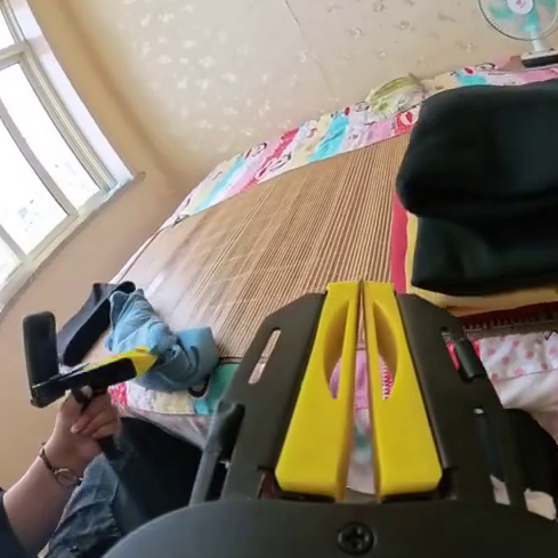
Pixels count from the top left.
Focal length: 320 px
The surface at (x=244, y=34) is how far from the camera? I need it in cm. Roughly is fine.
Its depth is about 150 centimeters.

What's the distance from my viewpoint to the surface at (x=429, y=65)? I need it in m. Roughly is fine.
1.27 meters.

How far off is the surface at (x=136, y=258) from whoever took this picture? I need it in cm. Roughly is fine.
Close to 145 centimeters.

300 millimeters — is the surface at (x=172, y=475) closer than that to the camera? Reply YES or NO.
NO

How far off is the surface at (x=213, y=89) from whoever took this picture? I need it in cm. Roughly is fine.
The surface at (x=213, y=89) sits about 178 centimeters away.

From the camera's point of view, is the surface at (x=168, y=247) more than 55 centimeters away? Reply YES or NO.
YES

